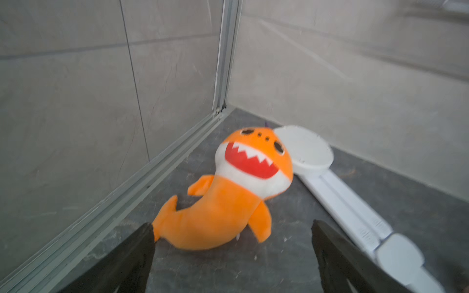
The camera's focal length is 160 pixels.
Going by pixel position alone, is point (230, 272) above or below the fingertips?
below
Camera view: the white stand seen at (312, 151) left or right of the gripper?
right
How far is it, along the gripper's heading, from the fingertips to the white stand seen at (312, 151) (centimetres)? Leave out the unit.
20.8
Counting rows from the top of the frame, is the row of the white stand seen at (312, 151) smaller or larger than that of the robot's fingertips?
smaller
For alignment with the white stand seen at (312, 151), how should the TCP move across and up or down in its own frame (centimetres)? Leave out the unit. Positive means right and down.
(15.0, 7.2)
